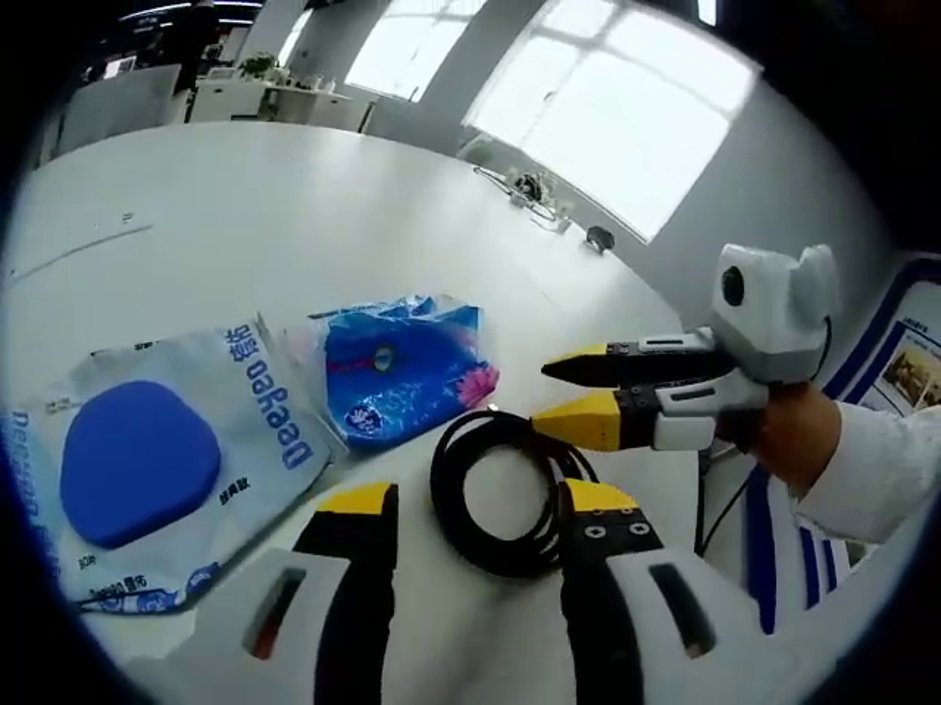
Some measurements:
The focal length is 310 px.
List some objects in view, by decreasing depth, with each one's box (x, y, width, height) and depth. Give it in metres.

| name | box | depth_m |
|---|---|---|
| blue plastic packet | [287, 297, 211, 152] | 0.184 |
| coiled black cable | [431, 410, 167, 169] | 0.145 |

